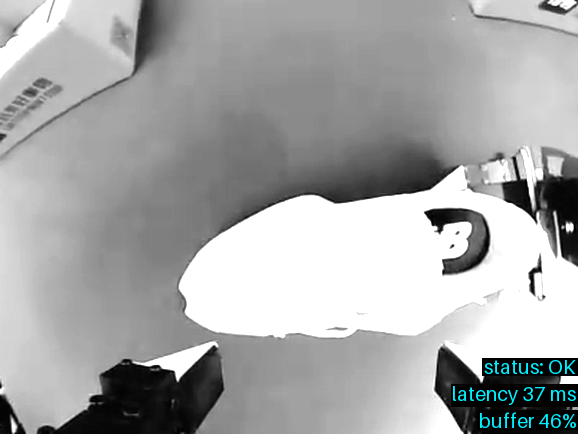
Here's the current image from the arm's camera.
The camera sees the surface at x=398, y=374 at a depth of 276 mm.
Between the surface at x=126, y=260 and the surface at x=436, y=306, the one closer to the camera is the surface at x=436, y=306.
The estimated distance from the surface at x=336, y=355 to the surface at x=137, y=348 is 235 mm.
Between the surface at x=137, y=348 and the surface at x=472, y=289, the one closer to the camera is the surface at x=472, y=289.
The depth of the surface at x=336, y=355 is 284 mm.
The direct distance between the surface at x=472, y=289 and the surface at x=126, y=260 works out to 338 mm.
